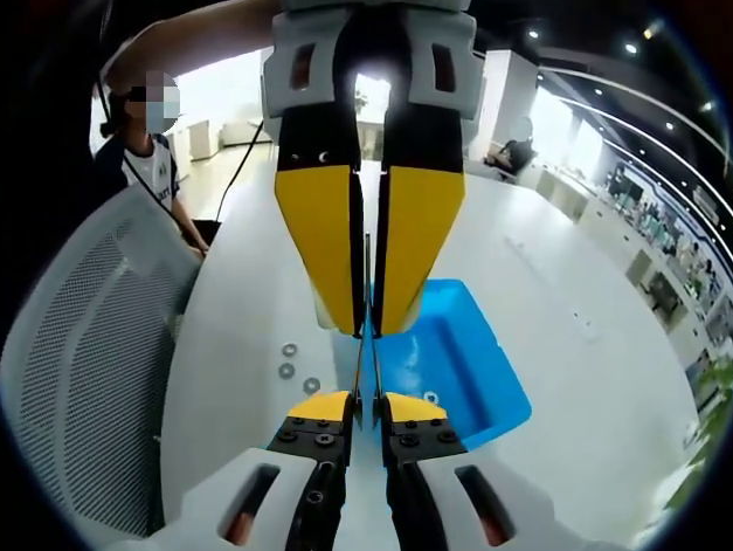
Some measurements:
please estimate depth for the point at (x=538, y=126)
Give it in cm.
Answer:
278.5
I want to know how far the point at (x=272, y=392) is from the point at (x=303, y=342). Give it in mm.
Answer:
63
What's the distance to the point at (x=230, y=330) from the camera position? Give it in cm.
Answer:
23.4
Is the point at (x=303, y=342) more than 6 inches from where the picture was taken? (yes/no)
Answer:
Yes.
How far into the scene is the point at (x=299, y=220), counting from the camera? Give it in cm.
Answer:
6.2
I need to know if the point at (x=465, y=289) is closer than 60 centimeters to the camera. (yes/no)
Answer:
Yes.
